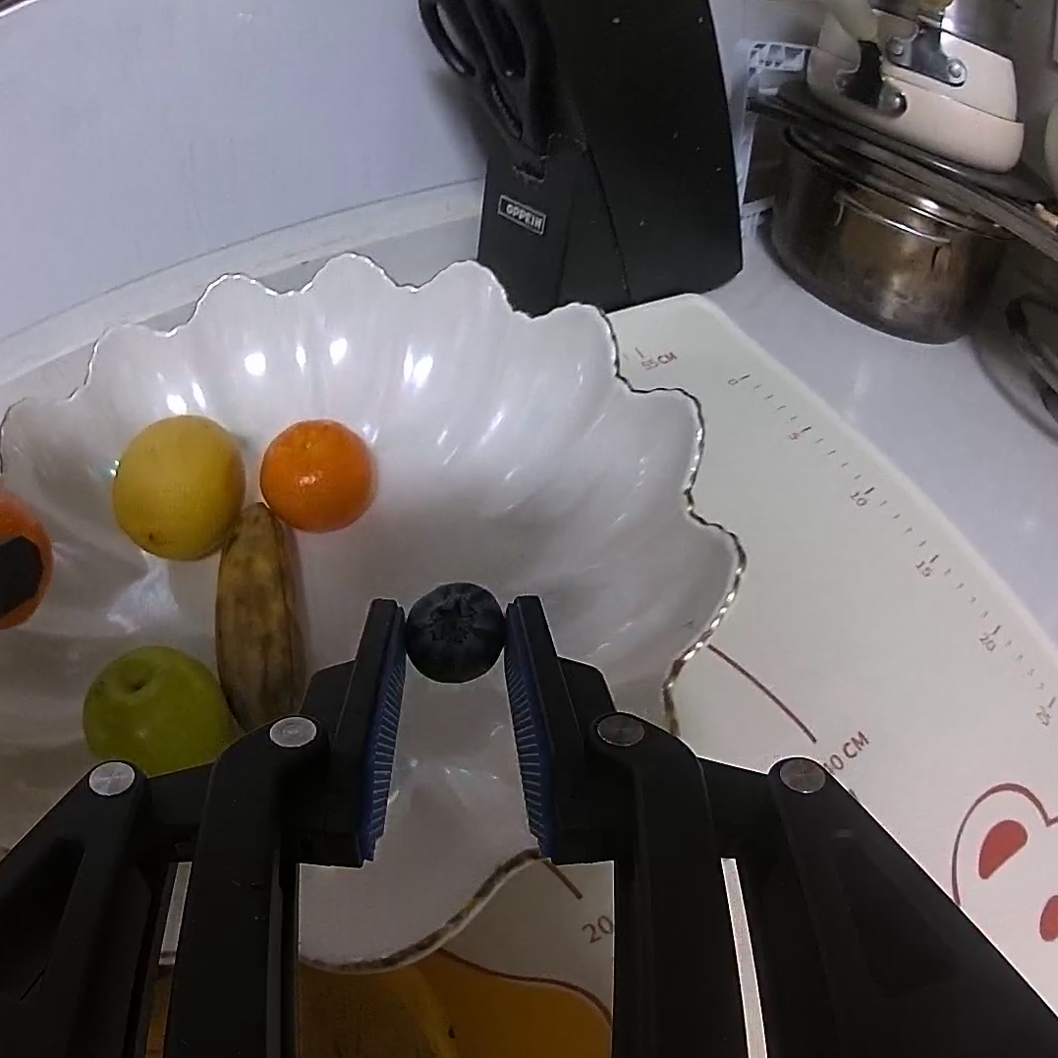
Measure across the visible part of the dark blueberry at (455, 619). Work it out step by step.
True size ≈ 2.1 cm
Edges: (455, 583), (455, 683)
Size in the image = 683 − 583 = 100 px
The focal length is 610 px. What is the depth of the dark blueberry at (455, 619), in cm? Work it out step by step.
Depth = focal length × true size / size in the image = 610 × 2.1 / 100 = 12.8 cm
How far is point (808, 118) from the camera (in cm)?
30.9
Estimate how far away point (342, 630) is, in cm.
21.4
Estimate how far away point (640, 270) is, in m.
0.33
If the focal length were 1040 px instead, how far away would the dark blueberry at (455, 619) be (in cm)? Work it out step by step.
Depth = focal length × true size / size in the image = 1040 × 2.1 / 100 = 21.8 cm
